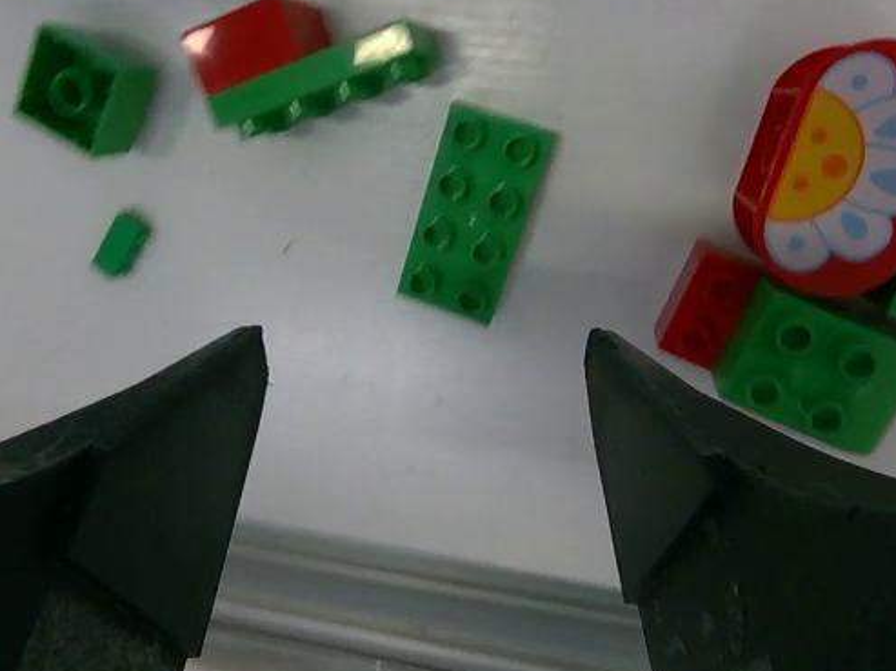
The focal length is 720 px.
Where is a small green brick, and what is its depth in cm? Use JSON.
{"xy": [351, 71], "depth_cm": 19.3}
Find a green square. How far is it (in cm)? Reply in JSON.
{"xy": [129, 233], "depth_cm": 24.8}
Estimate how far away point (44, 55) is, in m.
0.223
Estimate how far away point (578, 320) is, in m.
0.225
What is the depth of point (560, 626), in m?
0.256
